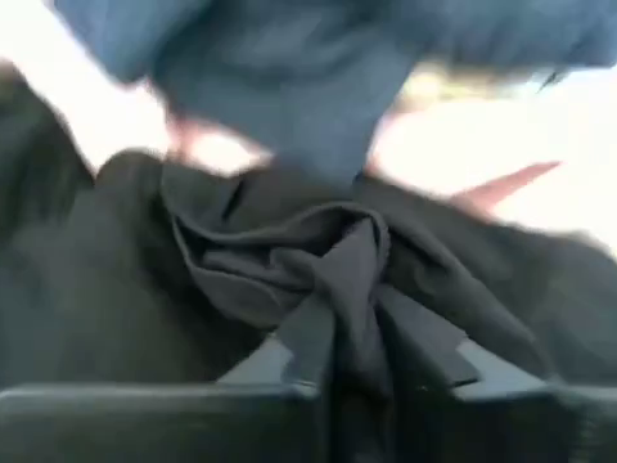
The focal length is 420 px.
In this image, the depth of the point at x=460, y=90 is roughly 17.8 cm.
In this image, the depth of the navy cloth at x=315, y=77 is roughly 16.9 cm.
In this image, the depth of the point at x=300, y=91 is roughly 16.9 cm.
In this image, the depth of the point at x=151, y=179 is roughly 16.2 cm.
